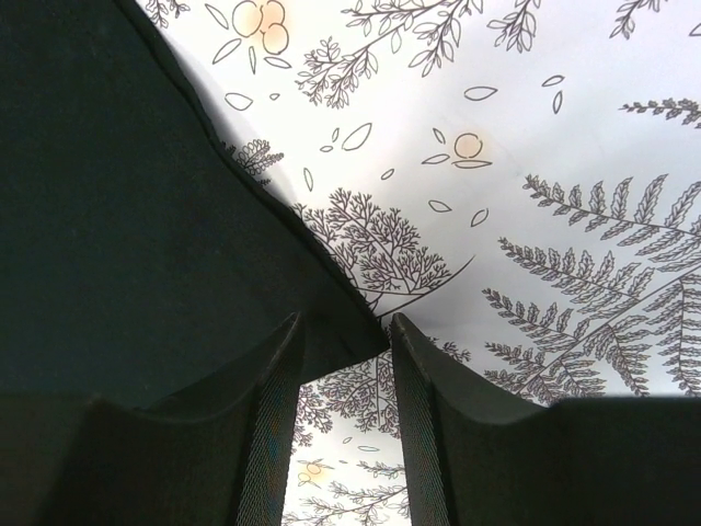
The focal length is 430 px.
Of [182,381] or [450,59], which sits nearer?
[450,59]

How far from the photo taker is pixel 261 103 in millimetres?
130

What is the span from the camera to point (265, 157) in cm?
13.7

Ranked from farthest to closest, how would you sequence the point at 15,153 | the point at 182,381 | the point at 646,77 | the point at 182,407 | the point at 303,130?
the point at 182,381
the point at 15,153
the point at 303,130
the point at 646,77
the point at 182,407

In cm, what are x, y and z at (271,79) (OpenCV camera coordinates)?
(-2.4, -5.6, 12.6)

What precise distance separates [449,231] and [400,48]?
0.176 feet

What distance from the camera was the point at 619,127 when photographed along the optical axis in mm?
109

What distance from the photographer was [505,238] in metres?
0.129

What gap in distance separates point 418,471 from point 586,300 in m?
0.078

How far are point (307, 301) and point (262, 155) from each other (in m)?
0.054

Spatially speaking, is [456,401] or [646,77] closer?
[456,401]

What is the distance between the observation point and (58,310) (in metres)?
0.194

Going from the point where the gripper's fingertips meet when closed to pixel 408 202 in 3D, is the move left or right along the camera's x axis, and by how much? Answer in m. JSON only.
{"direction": "right", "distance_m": 0.019}

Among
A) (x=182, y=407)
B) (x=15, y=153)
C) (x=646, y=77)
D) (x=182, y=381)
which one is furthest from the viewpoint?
(x=182, y=381)

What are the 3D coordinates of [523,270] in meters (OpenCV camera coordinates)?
(0.053, 0.001, 0.132)

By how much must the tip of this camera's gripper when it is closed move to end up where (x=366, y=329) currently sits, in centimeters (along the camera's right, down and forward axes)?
(0.7, 0.3, 0.7)

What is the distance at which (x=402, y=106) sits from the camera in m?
0.120

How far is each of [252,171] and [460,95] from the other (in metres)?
0.068

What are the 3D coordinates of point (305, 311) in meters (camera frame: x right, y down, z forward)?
(-0.017, 0.016, 0.160)

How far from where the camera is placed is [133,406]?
210mm

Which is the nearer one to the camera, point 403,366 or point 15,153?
point 403,366

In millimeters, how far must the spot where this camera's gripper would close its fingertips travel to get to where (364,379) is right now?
31

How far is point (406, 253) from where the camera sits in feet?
0.458

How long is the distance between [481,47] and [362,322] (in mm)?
94

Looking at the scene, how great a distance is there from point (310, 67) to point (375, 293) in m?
0.074

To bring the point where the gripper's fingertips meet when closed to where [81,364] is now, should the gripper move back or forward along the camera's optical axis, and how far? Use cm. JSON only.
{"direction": "forward", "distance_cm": 5.7}

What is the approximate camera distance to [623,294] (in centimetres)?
12.8
